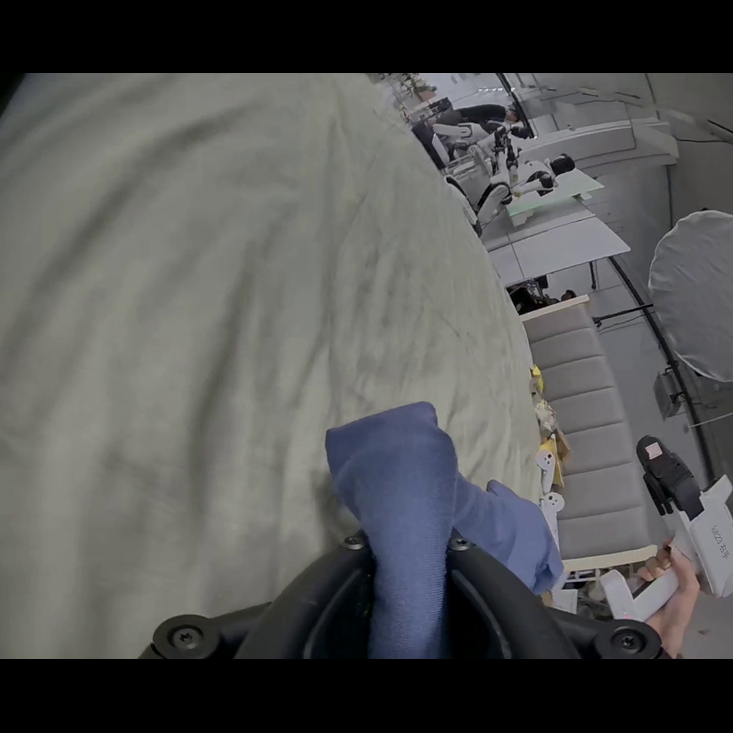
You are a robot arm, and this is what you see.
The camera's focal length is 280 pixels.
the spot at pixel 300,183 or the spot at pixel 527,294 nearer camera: The spot at pixel 300,183
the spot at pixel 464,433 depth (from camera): 11.3 inches
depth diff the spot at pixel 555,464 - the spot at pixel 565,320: -16.4 inches
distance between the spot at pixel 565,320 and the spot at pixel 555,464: 30.1 inches
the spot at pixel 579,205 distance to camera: 107.7 inches
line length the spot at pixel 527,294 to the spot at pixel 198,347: 191.5 inches
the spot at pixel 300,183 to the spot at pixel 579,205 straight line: 171.2 inches
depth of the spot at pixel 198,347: 3.9 inches
